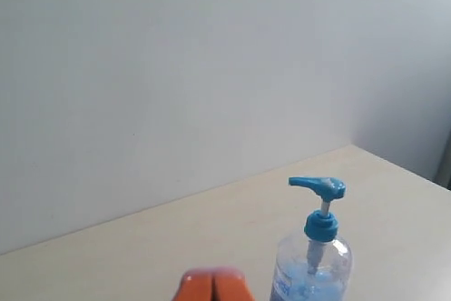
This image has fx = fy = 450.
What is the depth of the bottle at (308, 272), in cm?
49.9
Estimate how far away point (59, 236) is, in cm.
77.0
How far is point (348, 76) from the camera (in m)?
1.02
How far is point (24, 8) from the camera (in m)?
0.58
